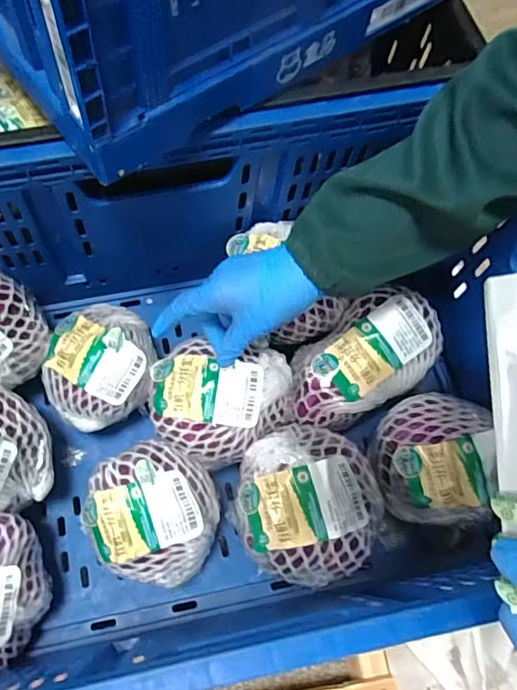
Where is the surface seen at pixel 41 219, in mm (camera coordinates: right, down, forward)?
(-204, -111, 438)

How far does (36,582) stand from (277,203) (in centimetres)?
42.7

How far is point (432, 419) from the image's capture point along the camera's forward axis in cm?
46.6

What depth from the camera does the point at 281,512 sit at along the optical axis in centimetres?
38.9

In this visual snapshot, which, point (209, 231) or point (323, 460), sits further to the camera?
point (209, 231)

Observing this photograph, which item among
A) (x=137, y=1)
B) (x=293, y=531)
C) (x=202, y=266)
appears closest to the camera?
(x=137, y=1)

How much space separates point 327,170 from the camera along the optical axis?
0.490 m

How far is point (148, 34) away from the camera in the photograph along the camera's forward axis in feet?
1.049

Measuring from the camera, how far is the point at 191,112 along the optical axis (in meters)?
0.377

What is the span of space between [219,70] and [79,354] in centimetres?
25.4

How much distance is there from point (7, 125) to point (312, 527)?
0.444 meters

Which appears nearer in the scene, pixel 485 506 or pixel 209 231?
pixel 485 506

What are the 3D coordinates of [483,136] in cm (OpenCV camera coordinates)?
(14.1, -13.2, 35.8)

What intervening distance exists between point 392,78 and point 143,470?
394 mm

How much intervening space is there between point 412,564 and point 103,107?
49.1 cm

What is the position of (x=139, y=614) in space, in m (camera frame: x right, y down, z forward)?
(-0.121, 0.268, 0.446)

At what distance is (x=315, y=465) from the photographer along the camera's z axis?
0.398 m

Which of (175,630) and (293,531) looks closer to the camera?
(293,531)

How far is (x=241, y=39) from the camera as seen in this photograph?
1.228 feet

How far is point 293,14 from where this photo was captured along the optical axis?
394 millimetres

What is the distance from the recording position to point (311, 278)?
38.6cm

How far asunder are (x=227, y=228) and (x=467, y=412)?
0.968 ft

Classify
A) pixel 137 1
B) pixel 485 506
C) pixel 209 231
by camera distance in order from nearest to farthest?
pixel 137 1, pixel 485 506, pixel 209 231
